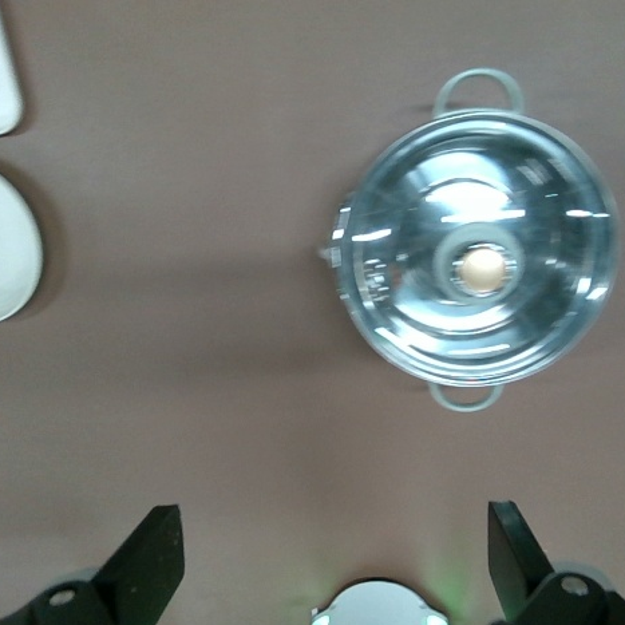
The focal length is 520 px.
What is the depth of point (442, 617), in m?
0.709
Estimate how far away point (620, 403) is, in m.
0.609
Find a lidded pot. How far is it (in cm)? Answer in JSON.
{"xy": [478, 276], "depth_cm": 39.7}
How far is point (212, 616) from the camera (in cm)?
73.8
